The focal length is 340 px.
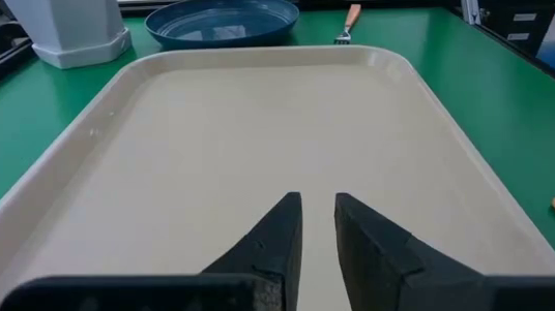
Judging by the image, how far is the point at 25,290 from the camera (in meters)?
0.036

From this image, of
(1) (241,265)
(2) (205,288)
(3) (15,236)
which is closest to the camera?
(2) (205,288)

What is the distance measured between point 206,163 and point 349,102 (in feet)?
0.590

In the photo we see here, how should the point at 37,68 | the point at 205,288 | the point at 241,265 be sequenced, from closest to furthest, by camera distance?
the point at 205,288 < the point at 241,265 < the point at 37,68

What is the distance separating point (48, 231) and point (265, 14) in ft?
1.763

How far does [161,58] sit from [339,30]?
0.324 metres

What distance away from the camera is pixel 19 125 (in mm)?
383

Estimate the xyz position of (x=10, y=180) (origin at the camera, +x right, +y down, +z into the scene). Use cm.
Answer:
(-24.4, 2.3, 31.1)

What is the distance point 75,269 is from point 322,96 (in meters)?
0.295

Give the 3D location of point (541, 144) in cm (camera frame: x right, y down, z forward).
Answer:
(26.4, -1.1, 32.4)

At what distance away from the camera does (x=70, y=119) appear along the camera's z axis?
38.8 cm

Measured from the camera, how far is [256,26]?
24.15 inches

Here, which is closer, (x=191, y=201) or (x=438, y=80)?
(x=191, y=201)

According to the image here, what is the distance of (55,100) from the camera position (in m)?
0.423

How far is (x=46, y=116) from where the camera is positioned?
1.294 ft

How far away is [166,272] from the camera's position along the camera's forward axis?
231 millimetres

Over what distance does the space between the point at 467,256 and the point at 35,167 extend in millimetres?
335

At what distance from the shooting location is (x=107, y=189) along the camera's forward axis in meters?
0.292

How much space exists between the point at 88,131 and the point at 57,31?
249 mm

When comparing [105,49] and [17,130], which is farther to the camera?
[105,49]

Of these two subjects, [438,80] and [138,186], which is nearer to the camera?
[138,186]

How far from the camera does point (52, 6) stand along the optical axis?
45.5 cm

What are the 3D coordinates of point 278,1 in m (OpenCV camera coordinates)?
(0.001, -0.297, 0.637)
